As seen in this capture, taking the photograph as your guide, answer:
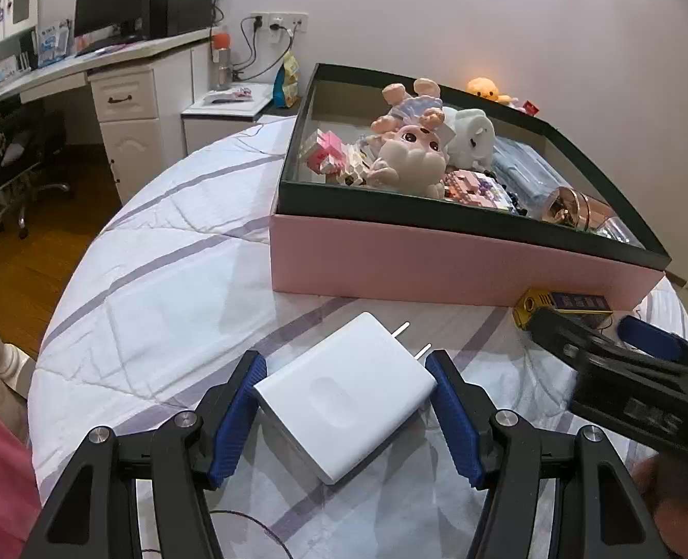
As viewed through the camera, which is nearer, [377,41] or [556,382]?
[556,382]

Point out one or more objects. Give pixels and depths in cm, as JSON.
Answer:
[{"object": "white charger", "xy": [345, 399], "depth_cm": 9.2}, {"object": "striped bedspread", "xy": [155, 306], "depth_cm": 12.6}, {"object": "pink box", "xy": [453, 265], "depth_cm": 13.6}]

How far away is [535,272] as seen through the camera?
0.463 feet

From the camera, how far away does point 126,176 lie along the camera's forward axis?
0.990m

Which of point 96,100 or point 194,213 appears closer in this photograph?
point 194,213

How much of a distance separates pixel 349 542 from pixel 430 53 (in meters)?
1.434

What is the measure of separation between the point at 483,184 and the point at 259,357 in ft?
0.593

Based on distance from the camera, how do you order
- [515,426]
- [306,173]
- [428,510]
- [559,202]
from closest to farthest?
[515,426] < [428,510] < [306,173] < [559,202]

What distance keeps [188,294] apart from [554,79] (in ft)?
5.253

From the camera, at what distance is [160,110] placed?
0.815 metres

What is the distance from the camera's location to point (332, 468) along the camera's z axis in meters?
0.080

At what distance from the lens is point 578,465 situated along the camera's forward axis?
0.171 ft

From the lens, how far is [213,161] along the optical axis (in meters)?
0.214

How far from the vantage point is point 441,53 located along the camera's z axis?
1.017 metres

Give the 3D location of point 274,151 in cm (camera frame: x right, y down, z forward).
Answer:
(-5.5, -10.1, 23.3)

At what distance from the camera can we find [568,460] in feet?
0.189

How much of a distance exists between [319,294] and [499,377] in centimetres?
9.5

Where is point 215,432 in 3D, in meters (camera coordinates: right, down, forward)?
(-0.033, 0.039, 0.070)
